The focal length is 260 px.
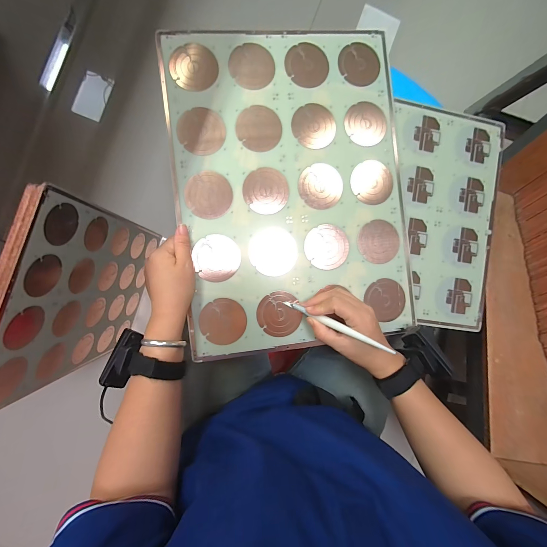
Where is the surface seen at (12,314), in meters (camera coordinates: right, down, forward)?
(-0.349, 0.055, 0.354)

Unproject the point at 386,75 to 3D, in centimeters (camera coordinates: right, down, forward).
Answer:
(16.8, -29.4, 39.3)

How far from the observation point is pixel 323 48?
0.382 meters

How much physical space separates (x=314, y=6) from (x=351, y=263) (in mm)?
956

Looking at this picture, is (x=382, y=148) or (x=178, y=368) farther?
(x=382, y=148)

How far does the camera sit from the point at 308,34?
0.380 metres

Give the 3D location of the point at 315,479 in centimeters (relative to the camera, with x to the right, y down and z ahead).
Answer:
(3.7, 18.0, 23.2)

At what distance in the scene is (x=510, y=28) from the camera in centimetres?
132.3

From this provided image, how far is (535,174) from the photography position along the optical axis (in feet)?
1.850

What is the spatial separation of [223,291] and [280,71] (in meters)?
0.321

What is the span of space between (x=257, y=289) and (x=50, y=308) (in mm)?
336

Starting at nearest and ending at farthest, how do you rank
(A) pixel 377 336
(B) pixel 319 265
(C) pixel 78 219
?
(A) pixel 377 336
(B) pixel 319 265
(C) pixel 78 219

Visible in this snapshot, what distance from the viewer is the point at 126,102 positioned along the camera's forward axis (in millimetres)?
745

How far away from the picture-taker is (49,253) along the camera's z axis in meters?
0.382

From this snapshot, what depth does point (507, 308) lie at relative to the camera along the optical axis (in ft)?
1.803

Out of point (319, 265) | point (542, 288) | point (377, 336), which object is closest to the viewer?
point (377, 336)

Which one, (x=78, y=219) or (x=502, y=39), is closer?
(x=78, y=219)

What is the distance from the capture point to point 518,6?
4.122 feet

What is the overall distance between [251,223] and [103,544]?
0.341m

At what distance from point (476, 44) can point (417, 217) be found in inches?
72.72

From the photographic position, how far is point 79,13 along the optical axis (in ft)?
2.072

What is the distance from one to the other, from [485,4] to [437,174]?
1.755 m
